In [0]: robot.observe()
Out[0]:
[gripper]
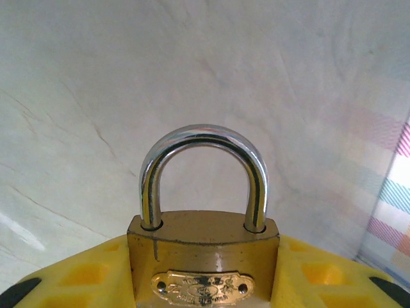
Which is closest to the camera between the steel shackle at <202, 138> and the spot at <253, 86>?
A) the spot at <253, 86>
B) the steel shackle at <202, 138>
B

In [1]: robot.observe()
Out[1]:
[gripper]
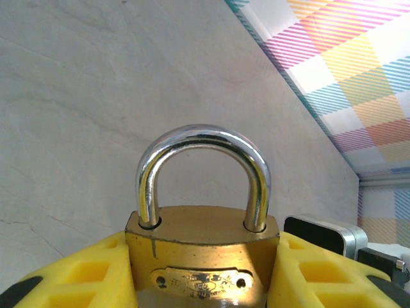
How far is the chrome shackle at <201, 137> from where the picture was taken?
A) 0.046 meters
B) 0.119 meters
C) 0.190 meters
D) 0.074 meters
D

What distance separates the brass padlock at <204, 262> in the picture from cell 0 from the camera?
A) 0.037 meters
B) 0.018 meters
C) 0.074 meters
C

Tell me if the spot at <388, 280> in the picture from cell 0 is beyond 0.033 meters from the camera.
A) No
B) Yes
B

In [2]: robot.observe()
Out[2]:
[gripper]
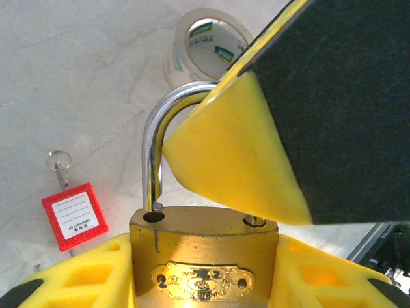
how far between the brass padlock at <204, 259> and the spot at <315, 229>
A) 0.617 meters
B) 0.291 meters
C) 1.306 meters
B

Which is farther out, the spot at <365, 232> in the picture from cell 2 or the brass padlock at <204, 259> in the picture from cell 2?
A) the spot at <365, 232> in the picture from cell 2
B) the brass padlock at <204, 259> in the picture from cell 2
A

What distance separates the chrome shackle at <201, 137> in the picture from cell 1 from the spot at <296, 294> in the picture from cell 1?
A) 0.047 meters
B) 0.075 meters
A

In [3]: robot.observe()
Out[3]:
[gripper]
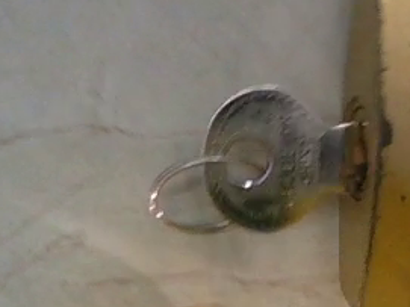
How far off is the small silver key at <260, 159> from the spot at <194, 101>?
0.013 meters

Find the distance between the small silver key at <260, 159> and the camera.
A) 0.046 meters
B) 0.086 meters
B

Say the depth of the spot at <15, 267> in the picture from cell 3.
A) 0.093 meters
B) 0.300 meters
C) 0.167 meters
A

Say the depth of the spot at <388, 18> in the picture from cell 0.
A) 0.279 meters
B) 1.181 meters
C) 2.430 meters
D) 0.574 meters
A

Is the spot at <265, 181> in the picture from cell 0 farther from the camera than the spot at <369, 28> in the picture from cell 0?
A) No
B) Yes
A

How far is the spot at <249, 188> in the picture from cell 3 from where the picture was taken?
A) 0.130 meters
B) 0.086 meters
B

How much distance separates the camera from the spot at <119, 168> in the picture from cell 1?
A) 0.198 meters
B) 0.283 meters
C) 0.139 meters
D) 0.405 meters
B

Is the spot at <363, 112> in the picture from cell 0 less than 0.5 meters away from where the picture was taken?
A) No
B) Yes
B

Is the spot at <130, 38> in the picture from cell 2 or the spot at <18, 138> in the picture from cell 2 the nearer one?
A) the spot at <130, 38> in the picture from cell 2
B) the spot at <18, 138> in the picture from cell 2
B

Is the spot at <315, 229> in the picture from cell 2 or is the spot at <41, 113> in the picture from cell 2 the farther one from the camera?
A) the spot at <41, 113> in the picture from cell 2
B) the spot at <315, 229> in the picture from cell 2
B

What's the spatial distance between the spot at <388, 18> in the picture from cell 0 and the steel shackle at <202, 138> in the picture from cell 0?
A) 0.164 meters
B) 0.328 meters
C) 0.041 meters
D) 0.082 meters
B

